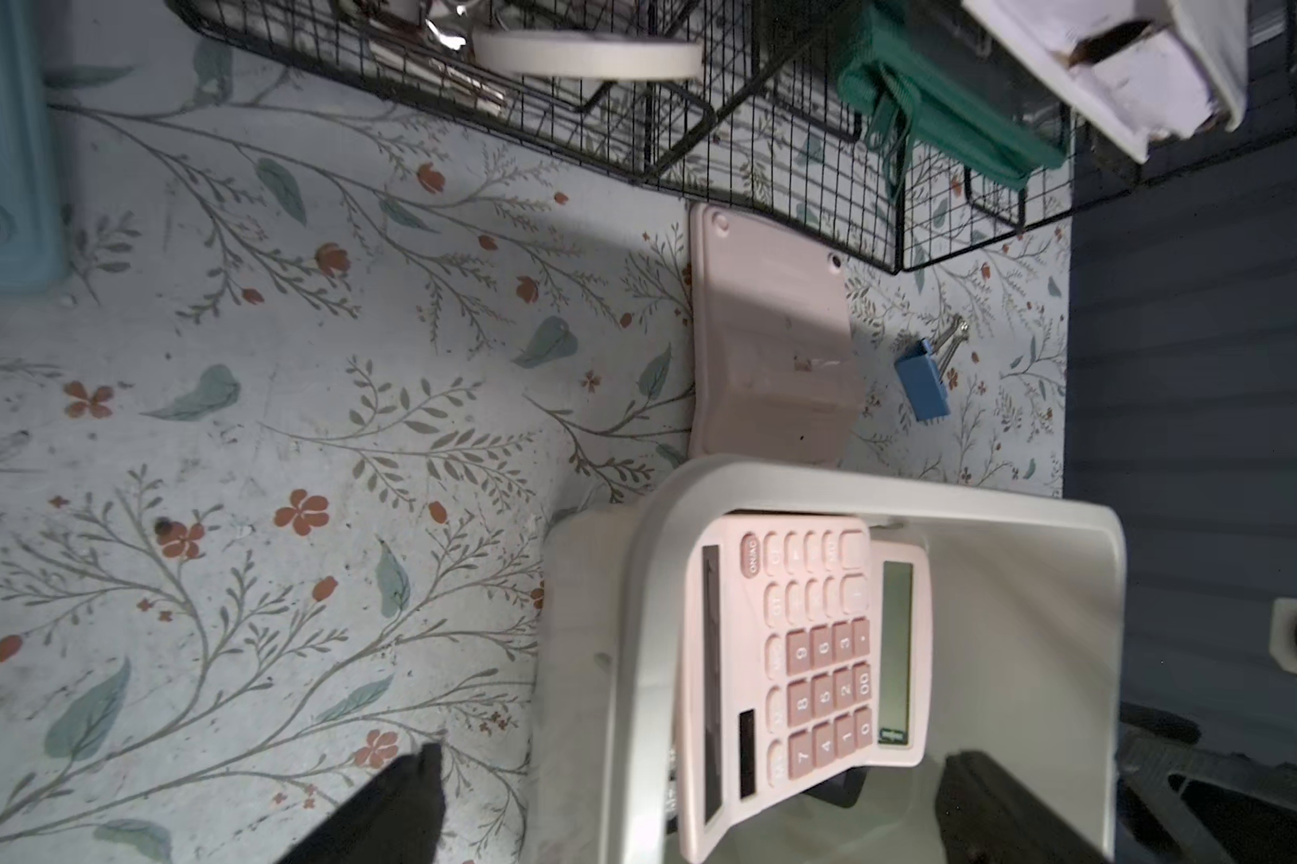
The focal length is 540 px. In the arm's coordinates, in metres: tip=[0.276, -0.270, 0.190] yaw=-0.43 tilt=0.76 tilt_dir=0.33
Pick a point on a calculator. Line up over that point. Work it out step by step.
Calculator: pixel (808, 601)
Spot straight below the gripper: (609, 722)
Offset right in the picture ≈ 0.109 m
Offset up in the picture ≈ 0.007 m
Picture right, in the arm's axes = (cos(yaw), sin(yaw)) = (cos(-0.43), sin(-0.43)) = (0.909, -0.417)
Picture up, in the arm's axes = (-sin(yaw), cos(yaw)) = (0.417, 0.909)
Move = offset right × picture right + offset up × picture up = 0.109 × (0.909, -0.417) + 0.007 × (0.417, 0.909) = (0.102, -0.039) m
New position = tip + move = (0.276, -0.270) + (0.102, -0.039) = (0.378, -0.309) m
Distance to move = √(0.102² + (-0.039)²) = 0.109 m
Lined up before the move (within 0.02 m)? 0.109 ≥ 0.02, so no
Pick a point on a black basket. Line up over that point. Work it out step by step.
Black basket: pixel (755, 137)
Spot straight below the gripper: (609, 722)
Offset right in the picture ≈ 0.165 m
Offset up in the picture ≈ 0.250 m
Picture right, in the arm's axes = (cos(yaw), sin(yaw)) = (cos(-0.43), sin(-0.43)) = (0.909, -0.417)
Picture up, in the arm's axes = (-sin(yaw), cos(yaw)) = (0.417, 0.909)
Move = offset right × picture right + offset up × picture up = 0.165 × (0.909, -0.417) + 0.250 × (0.417, 0.909) = (0.254, 0.158) m
New position = tip + move = (0.276, -0.270) + (0.254, 0.158) = (0.530, -0.112) m
Distance to move = √(0.254² + 0.158²) = 0.299 m
Lined up before the move (within 0.02 m)? 0.299 ≥ 0.02, so no
